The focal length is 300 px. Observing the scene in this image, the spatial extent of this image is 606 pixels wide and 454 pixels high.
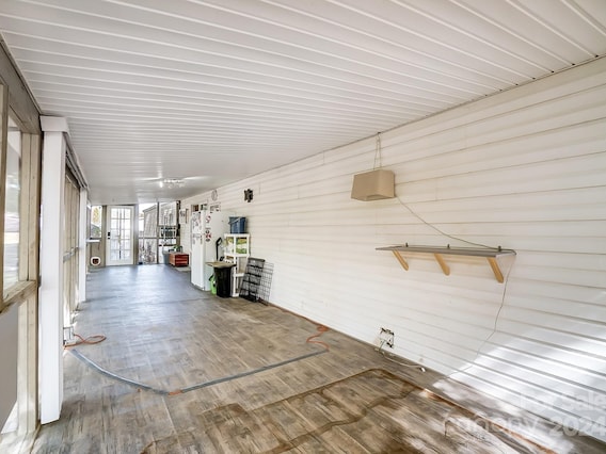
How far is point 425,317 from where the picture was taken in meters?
3.27

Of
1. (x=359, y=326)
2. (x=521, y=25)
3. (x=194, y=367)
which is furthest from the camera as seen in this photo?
(x=359, y=326)

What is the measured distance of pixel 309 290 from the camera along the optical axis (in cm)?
499

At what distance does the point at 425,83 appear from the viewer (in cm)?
250

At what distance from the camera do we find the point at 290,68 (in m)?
2.16

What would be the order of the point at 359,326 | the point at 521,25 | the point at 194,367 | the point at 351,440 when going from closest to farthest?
1. the point at 521,25
2. the point at 351,440
3. the point at 194,367
4. the point at 359,326

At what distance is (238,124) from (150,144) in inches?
57.5

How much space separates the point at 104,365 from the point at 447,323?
3.69m

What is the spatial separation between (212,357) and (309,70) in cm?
315

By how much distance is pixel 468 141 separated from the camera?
293 cm

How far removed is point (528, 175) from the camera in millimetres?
2545

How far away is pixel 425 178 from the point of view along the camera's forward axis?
3280 mm

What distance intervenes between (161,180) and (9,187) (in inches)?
195

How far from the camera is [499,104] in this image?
2.73 meters

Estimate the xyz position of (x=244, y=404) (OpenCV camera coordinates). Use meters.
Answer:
(-0.50, 1.52, 2.54)

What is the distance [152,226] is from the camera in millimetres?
14413

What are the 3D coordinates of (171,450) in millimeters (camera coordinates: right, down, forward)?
(-892, 1507, 1979)

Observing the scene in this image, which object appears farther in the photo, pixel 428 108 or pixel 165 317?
pixel 165 317

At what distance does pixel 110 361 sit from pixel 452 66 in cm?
437

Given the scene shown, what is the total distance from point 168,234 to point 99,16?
1358 cm

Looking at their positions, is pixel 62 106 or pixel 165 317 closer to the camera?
pixel 62 106

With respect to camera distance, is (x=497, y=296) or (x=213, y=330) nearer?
(x=497, y=296)

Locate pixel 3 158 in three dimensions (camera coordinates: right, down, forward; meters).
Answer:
(-1.64, -0.38, 1.56)
